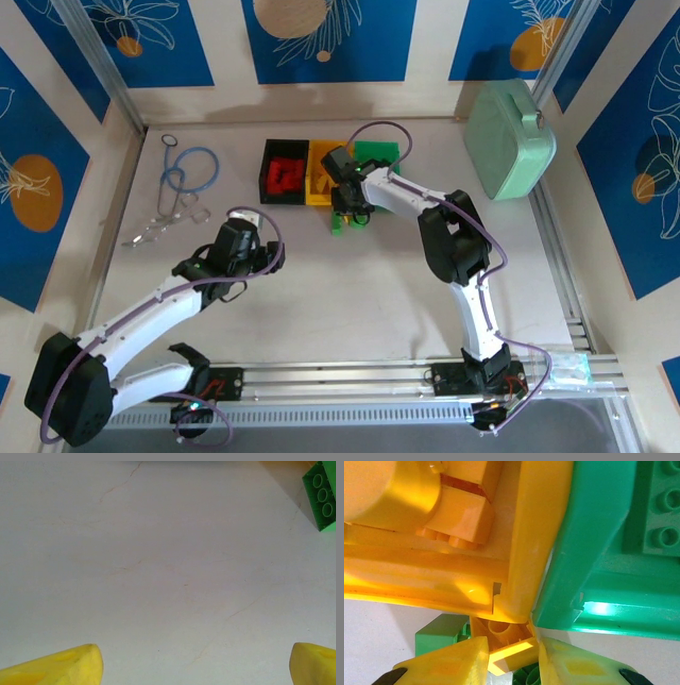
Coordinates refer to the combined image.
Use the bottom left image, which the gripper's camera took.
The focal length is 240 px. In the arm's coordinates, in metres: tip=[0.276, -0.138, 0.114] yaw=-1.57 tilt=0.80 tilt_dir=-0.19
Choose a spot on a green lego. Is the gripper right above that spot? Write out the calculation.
Green lego: at (330, 492)
Going straight down, the gripper lands at: (171, 652)
Error right in the image: about 0.143 m
Error up in the image: about 0.139 m
Image right, in the arm's axes = (cos(yaw), sin(yaw)) = (cos(-1.57), sin(-1.57)) = (0.001, -1.000)
Image up, in the arm's axes = (-sin(yaw), cos(yaw)) = (1.000, 0.001)
Move = error right * image right + error up * image up = 0.143 * (0.001, -1.000) + 0.139 * (1.000, 0.001) = (0.139, -0.143) m
Target = tip + move = (0.276, -0.138) + (0.139, -0.143) = (0.415, -0.281) m
Distance to move = sqrt(0.139^2 + (-0.143)^2) = 0.199 m
Lined up (within 0.02 m)? 0.199 >= 0.02, so no
